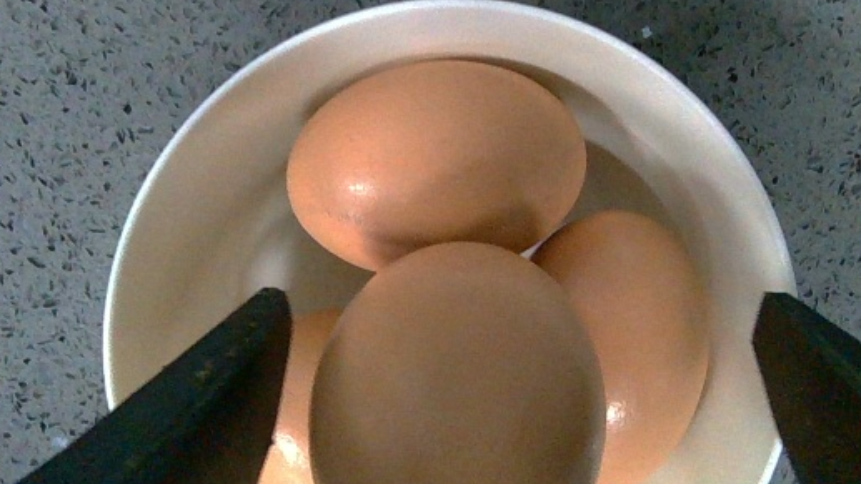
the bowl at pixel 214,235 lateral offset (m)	left by 0.056
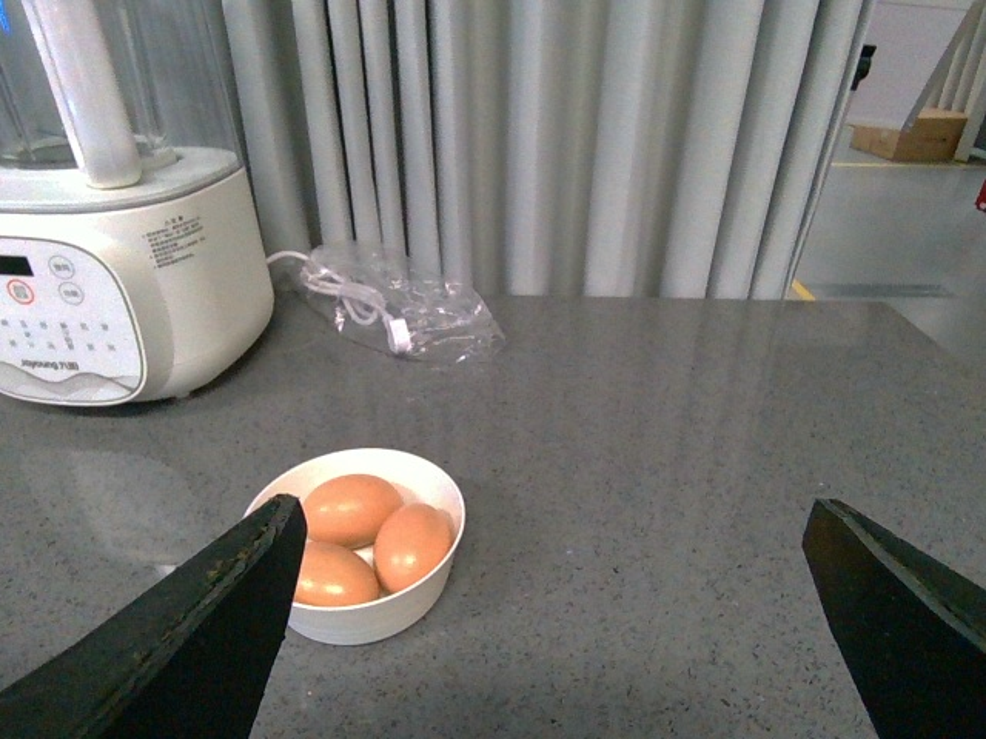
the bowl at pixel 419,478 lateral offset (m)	left by 0.054
